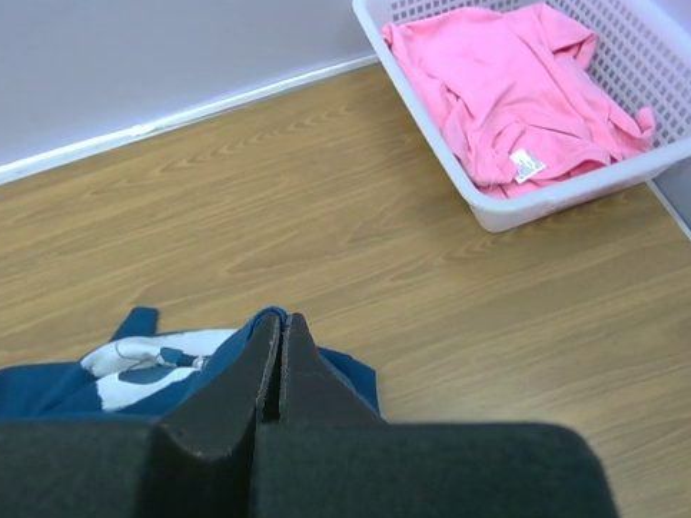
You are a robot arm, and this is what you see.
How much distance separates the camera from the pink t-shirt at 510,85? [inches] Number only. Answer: 24.6
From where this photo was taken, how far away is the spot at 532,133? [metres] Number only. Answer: 0.598
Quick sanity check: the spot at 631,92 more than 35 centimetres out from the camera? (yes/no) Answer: Yes
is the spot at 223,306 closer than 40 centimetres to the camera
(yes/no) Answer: No
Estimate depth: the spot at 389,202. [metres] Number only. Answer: 0.616
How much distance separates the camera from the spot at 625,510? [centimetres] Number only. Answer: 44.9
